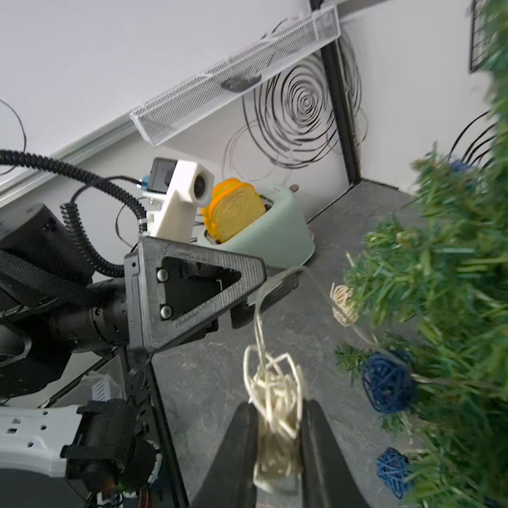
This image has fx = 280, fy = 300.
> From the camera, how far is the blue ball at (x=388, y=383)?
About 0.155 m from the camera.
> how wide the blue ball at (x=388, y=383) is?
Approximately 0.026 m.
